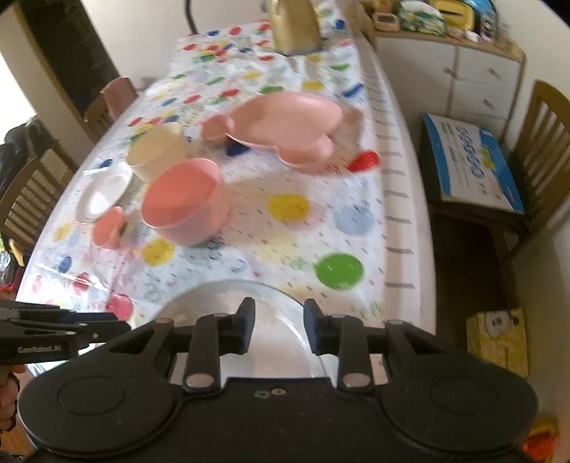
(1) How much distance separates the camera from the blue box at (473, 167) (mm)? A rough figure will do.
Solution: 643 millimetres
(2) depth of the point at (107, 105)
(Unit: mm) A rough figure will do.
Solution: 1014 millimetres
(3) From this vantage point, how far off is the white cabinet at (473, 71) (mm)? A rough figure will do.
Solution: 594 millimetres
(4) Is it the point at (358, 227) or the point at (163, 211) that's farther from the camera?
Solution: The point at (163, 211)
(5) What is the true 3D distance from the white cabinet at (473, 71) to the blue box at (473, 167) (mm)? A rough figure will do.
Solution: 376 millimetres
